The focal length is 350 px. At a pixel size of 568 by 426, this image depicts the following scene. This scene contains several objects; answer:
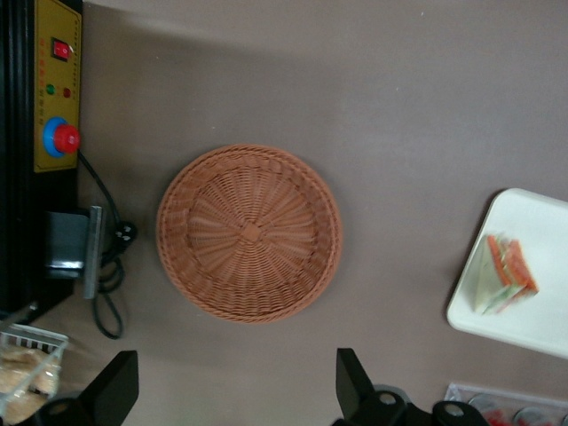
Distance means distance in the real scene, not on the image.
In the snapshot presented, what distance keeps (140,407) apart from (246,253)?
39.3 cm

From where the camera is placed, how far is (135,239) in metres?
0.597

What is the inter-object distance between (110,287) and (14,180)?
244mm

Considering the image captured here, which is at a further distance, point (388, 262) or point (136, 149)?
point (388, 262)

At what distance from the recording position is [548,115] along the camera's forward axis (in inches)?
21.53

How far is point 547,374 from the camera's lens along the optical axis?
25.52 inches

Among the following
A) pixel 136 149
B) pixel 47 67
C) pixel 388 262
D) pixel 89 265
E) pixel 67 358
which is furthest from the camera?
pixel 67 358

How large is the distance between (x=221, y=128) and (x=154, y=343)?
16.38 inches

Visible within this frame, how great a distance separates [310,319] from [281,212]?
0.209 meters

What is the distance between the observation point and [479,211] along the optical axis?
582mm

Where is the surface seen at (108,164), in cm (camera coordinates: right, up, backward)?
(-29.5, 8.8, -56.9)

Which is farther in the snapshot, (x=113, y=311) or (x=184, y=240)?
(x=113, y=311)

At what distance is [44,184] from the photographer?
490 mm

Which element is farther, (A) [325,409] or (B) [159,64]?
(A) [325,409]

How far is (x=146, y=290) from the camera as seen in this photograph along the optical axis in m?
0.619

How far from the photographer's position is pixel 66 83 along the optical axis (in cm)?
49.5

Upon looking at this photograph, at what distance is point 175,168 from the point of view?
57.0 centimetres

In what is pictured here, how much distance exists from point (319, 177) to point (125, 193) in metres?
0.327

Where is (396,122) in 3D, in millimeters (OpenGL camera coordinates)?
(176, 153, -550)

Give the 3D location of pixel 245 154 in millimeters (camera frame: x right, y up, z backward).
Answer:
(-62, 95, -522)

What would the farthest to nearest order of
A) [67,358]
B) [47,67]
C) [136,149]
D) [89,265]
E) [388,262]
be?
[67,358], [388,262], [136,149], [89,265], [47,67]

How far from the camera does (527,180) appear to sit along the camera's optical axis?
0.569m

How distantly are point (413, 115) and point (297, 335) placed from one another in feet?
1.410
